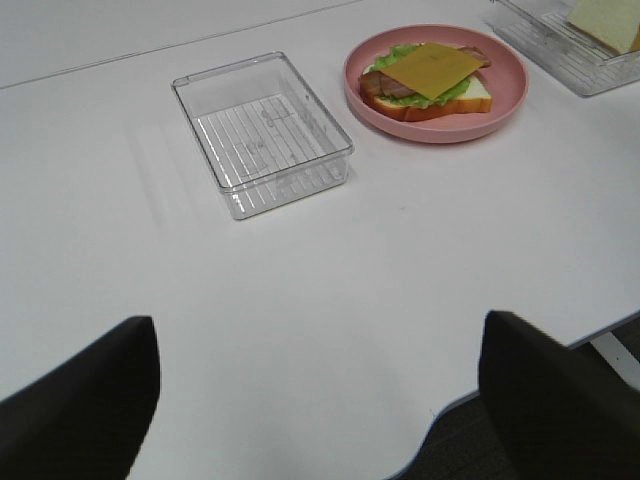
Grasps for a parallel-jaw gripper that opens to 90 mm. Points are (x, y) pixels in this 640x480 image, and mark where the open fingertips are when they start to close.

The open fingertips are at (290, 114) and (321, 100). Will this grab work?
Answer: Yes

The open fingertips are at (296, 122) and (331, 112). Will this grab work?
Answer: Yes

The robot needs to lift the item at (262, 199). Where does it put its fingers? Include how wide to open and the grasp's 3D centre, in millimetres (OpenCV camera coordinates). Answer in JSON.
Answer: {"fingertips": [[185, 161], [219, 151]], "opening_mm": 37, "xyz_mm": [-120, -64, 511]}

